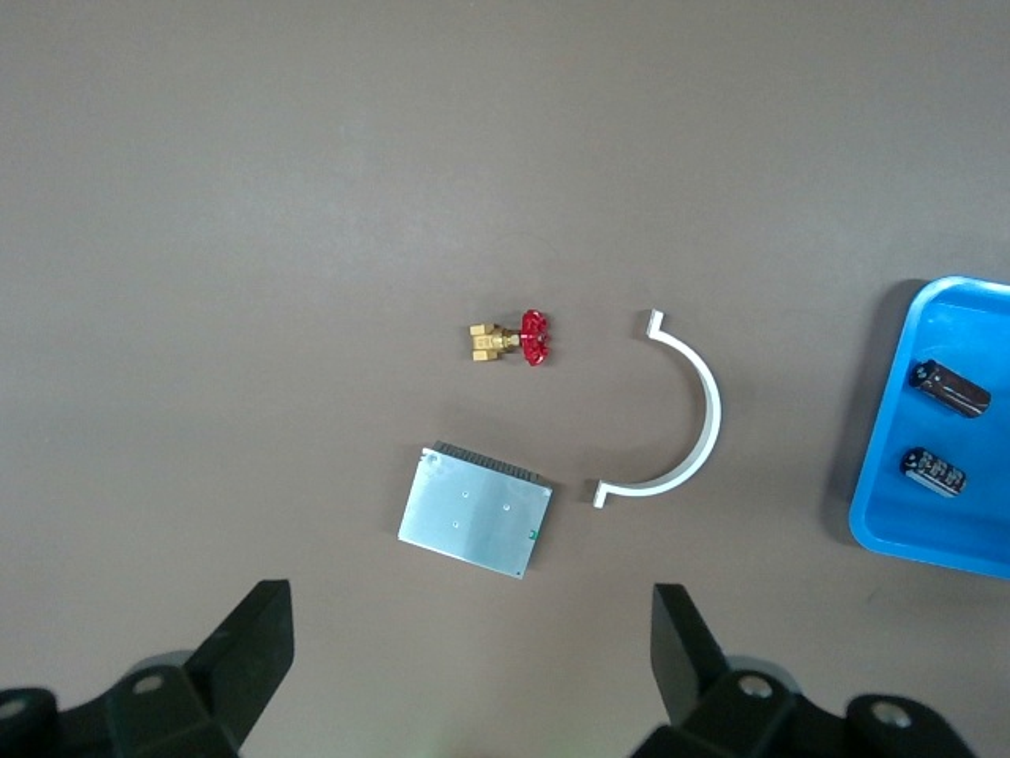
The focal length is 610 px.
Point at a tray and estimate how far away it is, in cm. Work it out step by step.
Pixel: (958, 316)
Edges: (929, 285), (929, 561)
Span in the image = 561 - 285 = 276 px
Physical span ~ 26.0 cm
Distance = focal length * physical span / span in the image = 610 * 26.0 / 276 = 57.5 cm
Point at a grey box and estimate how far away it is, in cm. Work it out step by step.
Pixel: (475, 506)
Edges: (412, 488), (539, 530)
Span in the image = sqrt((539 - 412)**2 + (530 - 488)**2) = 134 px
Physical span ~ 13.0 cm
Distance = focal length * physical span / span in the image = 610 * 13.0 / 134 = 59.2 cm
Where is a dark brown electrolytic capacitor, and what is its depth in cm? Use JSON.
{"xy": [963, 395], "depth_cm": 54.1}
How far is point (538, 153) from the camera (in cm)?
57.3
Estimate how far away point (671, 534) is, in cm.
62.1
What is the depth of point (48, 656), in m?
0.696
